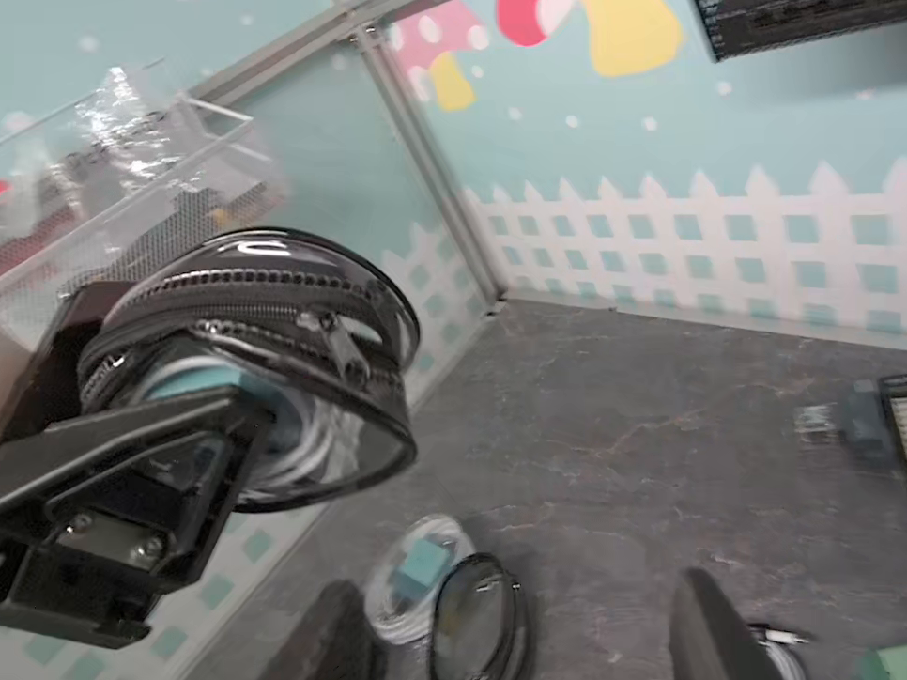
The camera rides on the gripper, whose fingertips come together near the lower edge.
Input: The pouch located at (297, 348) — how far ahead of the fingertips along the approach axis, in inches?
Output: approx. 2.6 in
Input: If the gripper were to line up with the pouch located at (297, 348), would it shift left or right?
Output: left
